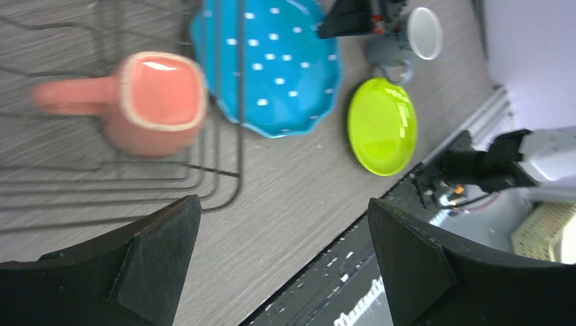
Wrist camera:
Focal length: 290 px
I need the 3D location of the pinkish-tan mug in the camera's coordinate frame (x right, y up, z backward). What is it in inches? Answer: [-3.4, 1.5, -7.1]
